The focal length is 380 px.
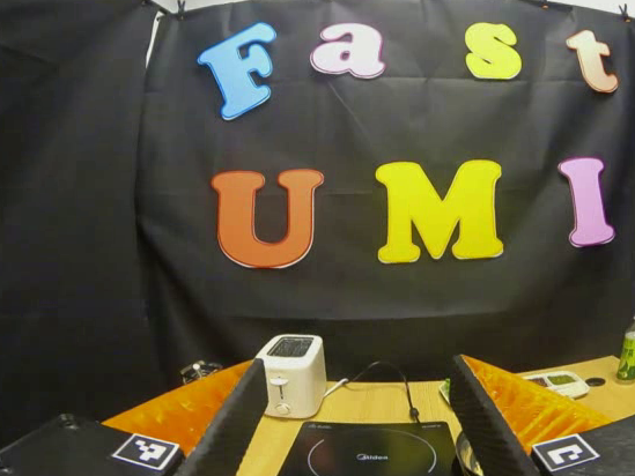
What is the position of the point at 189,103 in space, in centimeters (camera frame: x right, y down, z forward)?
(-42.5, -47.4, 106.3)

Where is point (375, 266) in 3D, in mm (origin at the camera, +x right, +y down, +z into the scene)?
(156, 89, 1000)

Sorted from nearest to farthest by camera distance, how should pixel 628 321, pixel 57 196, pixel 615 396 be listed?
pixel 615 396
pixel 57 196
pixel 628 321

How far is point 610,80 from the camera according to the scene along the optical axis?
2.923 feet

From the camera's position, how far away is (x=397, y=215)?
0.996 meters

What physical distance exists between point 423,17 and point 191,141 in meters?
0.894

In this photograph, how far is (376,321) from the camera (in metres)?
0.985

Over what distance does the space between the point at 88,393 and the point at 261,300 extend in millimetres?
602

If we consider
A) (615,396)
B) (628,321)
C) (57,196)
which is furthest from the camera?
(628,321)

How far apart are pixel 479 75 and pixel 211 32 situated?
93.2cm

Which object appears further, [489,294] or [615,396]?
[489,294]

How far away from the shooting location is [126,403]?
0.872 metres

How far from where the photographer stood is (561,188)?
0.940 m

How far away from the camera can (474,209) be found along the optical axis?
0.972 m

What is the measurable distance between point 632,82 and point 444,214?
966 mm

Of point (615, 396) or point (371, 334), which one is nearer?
point (615, 396)

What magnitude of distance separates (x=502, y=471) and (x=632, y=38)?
1.719m

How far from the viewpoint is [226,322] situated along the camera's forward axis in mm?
1034

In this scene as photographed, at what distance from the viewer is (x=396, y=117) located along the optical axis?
1.004 m

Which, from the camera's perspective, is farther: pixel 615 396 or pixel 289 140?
pixel 289 140

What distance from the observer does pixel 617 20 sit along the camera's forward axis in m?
0.865

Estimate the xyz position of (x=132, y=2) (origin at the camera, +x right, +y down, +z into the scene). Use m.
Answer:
(-0.686, -0.880, 0.909)

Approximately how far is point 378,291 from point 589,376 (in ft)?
2.100
